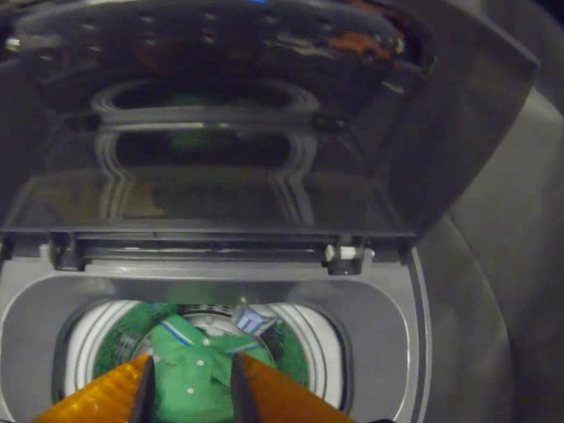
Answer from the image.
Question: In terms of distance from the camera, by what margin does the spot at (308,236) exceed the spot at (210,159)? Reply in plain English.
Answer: The depth offset of the spot at (308,236) relative to the spot at (210,159) is 6.3 cm.

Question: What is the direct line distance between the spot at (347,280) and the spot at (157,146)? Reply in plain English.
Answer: The vector from the spot at (347,280) to the spot at (157,146) has a length of 15.3 cm.

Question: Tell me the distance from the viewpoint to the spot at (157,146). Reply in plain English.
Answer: The spot at (157,146) is at a depth of 12.8 cm.

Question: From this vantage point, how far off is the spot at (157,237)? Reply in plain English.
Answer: From the lens, the spot at (157,237) is about 17.8 cm away.

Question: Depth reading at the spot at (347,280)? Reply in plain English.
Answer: The camera depth at the spot at (347,280) is 20.2 cm.

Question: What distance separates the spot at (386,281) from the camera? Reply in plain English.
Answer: The range from the camera to the spot at (386,281) is 22.2 cm.

